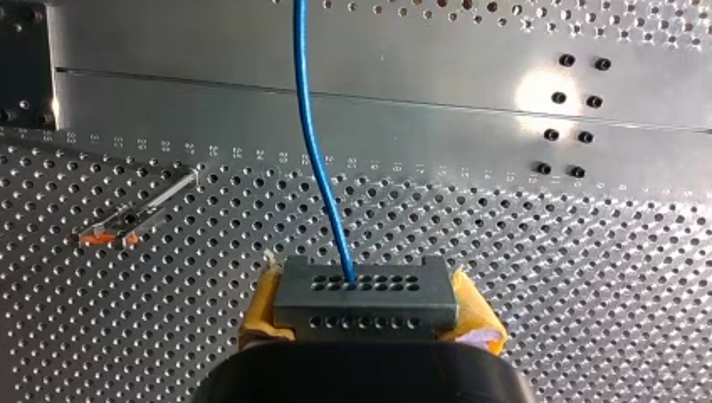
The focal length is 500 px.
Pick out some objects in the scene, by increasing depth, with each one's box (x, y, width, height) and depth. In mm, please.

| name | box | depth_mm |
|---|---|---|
| metal tool with orange tips | [76, 170, 122, 79] | 313 |
| black screw | [22, 10, 22, 14] | 397 |
| black metal plate | [0, 2, 55, 127] | 409 |
| black screw | [559, 54, 17, 13] | 414 |
| black screw | [0, 109, 17, 14] | 416 |
| black screw | [37, 113, 17, 13] | 419 |
| black screw | [586, 96, 17, 13] | 421 |

